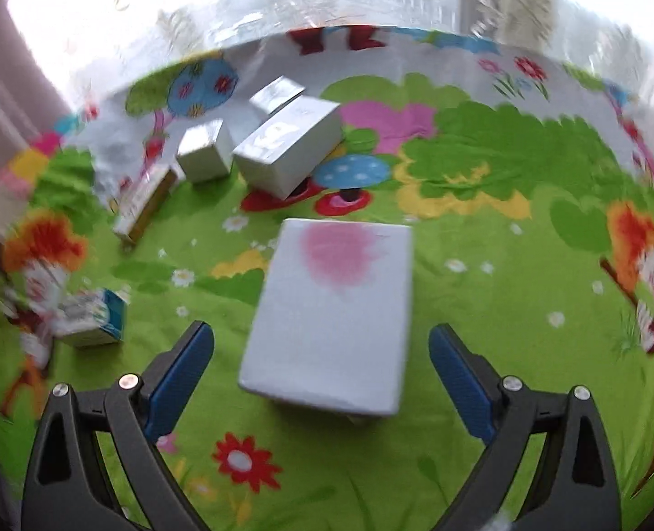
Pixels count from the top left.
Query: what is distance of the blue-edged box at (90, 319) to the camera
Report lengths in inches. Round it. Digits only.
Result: 6
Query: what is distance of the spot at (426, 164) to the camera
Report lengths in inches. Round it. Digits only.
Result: 8
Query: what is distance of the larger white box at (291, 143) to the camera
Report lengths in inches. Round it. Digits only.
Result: 7
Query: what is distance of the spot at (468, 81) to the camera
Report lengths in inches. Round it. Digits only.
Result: 8
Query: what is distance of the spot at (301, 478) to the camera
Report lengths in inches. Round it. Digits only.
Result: 4
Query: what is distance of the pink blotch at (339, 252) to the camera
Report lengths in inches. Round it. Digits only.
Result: 5
